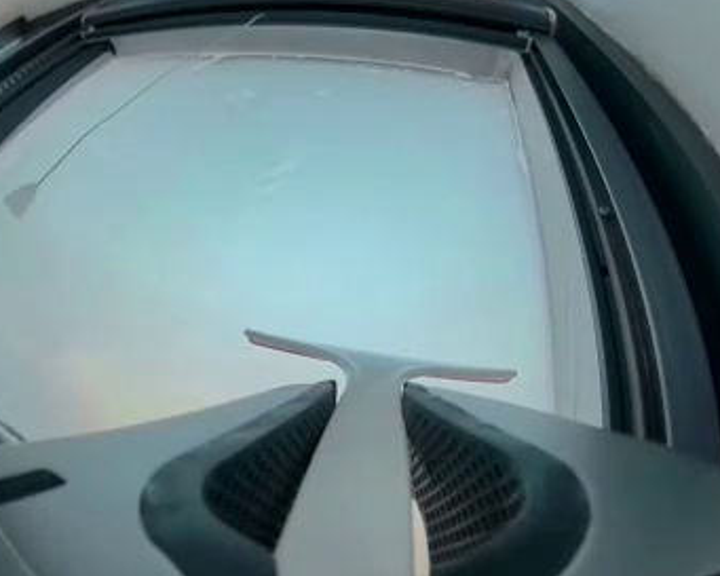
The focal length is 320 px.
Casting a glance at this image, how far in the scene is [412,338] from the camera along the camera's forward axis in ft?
0.661

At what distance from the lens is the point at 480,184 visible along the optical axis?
0.267 m

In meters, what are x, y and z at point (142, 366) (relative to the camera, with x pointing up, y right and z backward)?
(-0.055, -0.142, -0.190)

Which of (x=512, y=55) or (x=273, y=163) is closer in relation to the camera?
(x=273, y=163)

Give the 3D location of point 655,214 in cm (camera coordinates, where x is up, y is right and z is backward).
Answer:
(3.4, 16.3, -13.4)

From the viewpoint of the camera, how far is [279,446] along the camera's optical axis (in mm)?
84

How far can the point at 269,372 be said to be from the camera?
0.190 metres

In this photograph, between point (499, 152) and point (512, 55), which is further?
point (512, 55)

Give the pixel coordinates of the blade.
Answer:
[376,366]

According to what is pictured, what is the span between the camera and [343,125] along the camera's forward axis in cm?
31.3

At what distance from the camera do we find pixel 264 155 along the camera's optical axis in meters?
0.289

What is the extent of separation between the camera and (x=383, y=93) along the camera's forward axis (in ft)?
1.144

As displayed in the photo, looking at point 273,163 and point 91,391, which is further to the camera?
point 273,163

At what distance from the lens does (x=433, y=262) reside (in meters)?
0.228

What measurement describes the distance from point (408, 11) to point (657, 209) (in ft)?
1.197

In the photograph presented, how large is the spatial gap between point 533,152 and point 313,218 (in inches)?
8.68

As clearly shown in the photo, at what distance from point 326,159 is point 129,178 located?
21.0cm

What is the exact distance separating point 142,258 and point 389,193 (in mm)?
213

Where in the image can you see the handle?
(353, 509)
